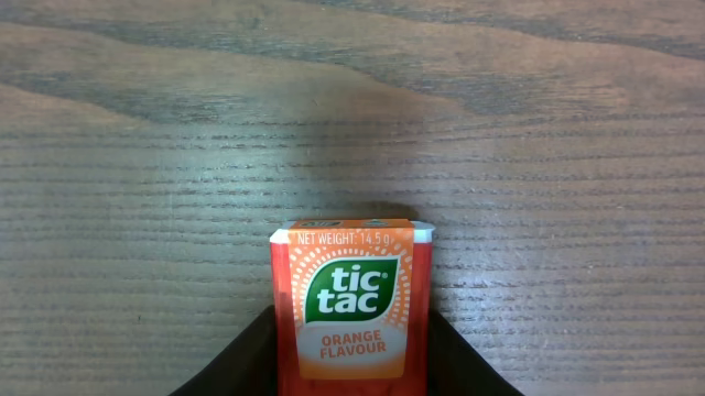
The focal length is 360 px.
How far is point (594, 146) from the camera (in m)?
0.092
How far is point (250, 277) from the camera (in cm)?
9.6
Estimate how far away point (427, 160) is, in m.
0.093
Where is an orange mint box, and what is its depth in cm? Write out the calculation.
Location: (350, 264)
Edge pixels: (275, 307), (427, 307)
Size in the image = 427 - 275 = 152 px
Actual size ≈ 3.4 cm
Distance from the camera = focal length × actual size / size in the image = 360 × 3.4 / 152 = 8.1 cm
